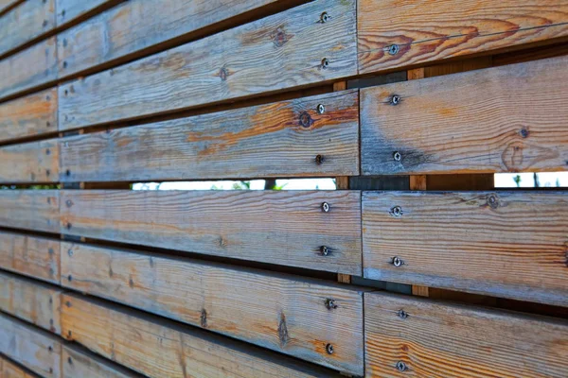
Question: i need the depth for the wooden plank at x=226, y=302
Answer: around 1.76m

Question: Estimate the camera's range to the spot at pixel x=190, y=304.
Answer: around 1.86m

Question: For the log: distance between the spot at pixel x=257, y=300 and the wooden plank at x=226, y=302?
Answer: around 0.10m

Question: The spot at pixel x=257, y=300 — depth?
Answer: around 1.69m

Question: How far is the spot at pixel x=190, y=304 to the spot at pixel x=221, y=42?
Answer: around 0.53m

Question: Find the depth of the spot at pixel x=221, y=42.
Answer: around 1.78m

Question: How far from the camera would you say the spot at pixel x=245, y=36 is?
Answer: around 1.71m

